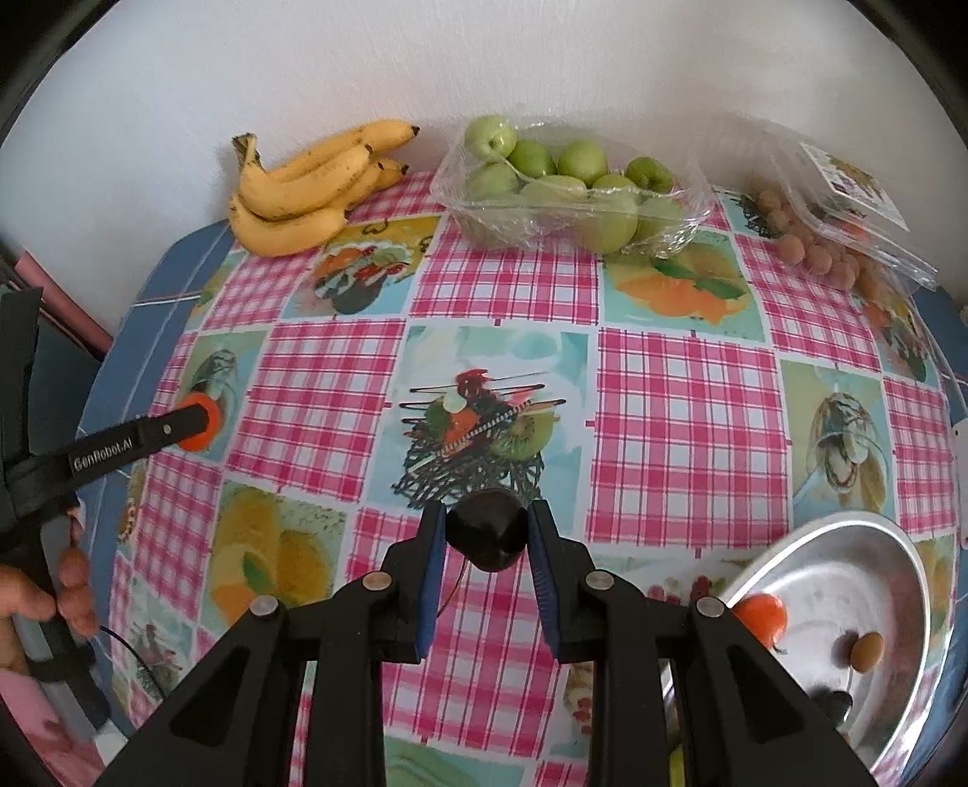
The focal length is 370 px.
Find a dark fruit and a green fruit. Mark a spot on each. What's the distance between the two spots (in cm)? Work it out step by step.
Dark fruit: pixel (485, 528), depth ~ 11.4 cm
Green fruit: pixel (529, 157), depth ~ 25.2 cm
Difference across the image ~ 25.3 cm
Depth difference = 25.2 - 11.4 = 13.8 cm
Total distance = sqrt(difference across the image**2 + depth difference**2) = sqrt(25.3**2 + 13.8**2) = 28.8 cm
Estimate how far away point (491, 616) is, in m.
0.166
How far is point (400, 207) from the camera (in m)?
0.306
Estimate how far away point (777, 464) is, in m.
0.164
